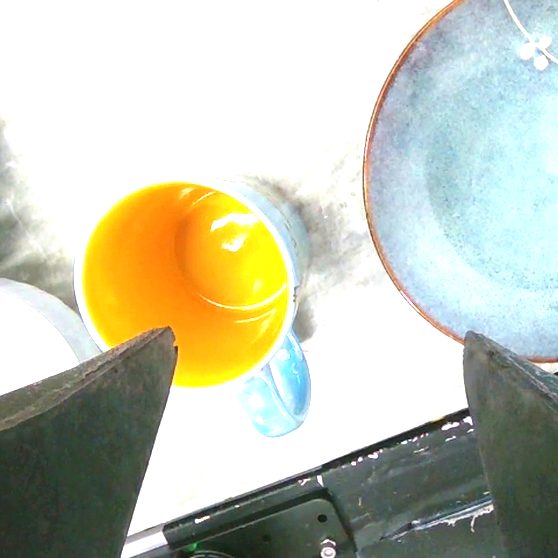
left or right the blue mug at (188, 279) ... left
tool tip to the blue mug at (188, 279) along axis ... 4.2 inches
